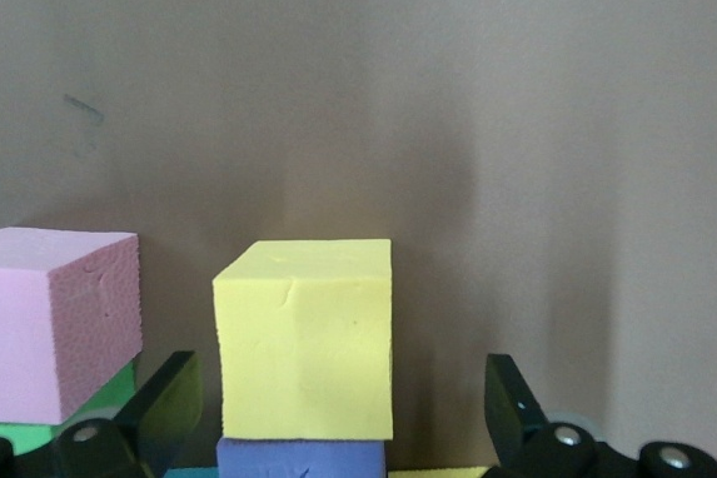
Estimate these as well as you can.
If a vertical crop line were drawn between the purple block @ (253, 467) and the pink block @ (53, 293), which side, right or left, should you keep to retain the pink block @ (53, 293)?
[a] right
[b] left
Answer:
[b] left
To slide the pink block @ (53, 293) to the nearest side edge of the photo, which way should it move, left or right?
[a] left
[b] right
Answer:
[a] left
